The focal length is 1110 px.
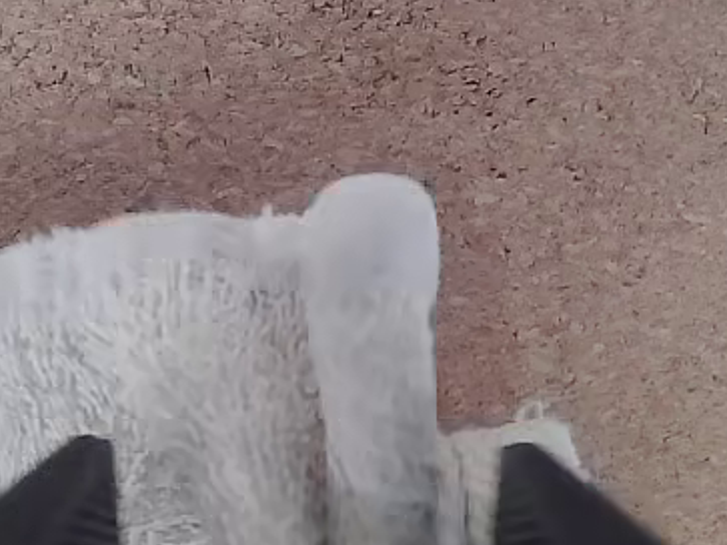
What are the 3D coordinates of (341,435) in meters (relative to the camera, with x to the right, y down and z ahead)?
(-0.003, 0.019, 0.129)

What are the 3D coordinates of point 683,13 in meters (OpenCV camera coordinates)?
(0.046, -0.036, 0.148)

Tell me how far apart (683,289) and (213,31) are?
0.073m

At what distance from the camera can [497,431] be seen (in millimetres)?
143

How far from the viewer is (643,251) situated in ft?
0.477

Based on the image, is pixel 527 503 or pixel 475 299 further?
pixel 475 299

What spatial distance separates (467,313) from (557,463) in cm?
4.2

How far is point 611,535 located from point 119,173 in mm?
84

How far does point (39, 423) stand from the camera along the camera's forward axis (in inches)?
5.17

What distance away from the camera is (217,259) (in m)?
0.133

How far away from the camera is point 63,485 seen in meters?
0.094

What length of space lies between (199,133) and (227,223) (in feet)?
0.048

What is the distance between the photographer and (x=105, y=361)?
0.432 ft

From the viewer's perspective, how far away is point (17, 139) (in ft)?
0.465

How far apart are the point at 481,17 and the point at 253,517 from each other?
72mm

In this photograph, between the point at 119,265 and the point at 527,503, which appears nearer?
the point at 527,503

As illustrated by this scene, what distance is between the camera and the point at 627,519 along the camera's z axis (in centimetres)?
7.9

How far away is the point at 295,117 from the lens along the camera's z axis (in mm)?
144

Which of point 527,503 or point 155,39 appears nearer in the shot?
point 527,503

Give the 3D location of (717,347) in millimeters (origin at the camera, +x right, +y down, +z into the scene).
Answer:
(49, 11, 145)
